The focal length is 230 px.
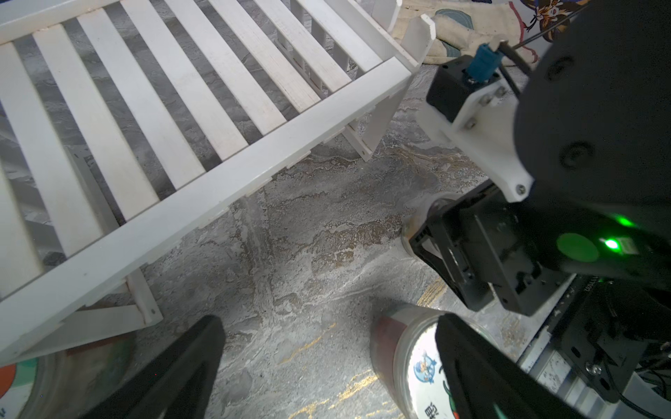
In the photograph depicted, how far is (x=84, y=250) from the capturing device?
4.74 inches

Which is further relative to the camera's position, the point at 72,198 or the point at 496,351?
the point at 72,198

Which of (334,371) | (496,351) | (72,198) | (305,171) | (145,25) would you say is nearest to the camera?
(496,351)

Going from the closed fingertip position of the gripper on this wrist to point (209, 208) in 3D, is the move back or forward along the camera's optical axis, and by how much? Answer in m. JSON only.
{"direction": "forward", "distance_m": 0.037}

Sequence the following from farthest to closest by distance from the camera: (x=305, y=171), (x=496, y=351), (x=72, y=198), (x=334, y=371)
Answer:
1. (x=305, y=171)
2. (x=334, y=371)
3. (x=72, y=198)
4. (x=496, y=351)

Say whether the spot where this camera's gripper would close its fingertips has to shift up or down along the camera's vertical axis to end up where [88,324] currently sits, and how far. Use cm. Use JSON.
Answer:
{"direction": "down", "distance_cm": 2.9}

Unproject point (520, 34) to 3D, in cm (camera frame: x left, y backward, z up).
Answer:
(-32.2, -39.5, 25.6)

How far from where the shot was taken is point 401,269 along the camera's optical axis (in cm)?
27.0

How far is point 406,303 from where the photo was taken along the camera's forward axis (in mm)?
259

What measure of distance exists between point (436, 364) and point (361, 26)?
247 millimetres

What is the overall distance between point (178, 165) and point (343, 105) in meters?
0.113

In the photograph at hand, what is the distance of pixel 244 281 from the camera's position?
25.3 cm

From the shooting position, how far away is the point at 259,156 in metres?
0.145

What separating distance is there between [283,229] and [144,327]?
161 mm

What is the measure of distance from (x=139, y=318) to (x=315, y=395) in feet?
0.572

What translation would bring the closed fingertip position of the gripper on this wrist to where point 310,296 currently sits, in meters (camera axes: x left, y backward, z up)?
(0.022, -0.159, -0.051)

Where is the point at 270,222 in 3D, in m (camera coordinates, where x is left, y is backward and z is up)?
(0.070, -0.273, -0.028)

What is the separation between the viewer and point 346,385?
232 mm

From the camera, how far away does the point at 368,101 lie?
0.166 m

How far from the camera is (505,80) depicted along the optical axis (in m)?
0.146

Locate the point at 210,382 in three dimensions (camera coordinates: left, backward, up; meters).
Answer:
(0.046, -0.090, -0.067)

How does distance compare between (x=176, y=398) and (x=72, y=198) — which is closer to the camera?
(x=176, y=398)

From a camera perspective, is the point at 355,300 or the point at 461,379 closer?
the point at 461,379

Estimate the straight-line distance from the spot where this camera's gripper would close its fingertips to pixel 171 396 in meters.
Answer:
0.054

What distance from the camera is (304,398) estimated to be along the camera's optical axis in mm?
226

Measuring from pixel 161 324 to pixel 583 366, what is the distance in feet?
1.424

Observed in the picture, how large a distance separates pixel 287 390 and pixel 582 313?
0.327 metres
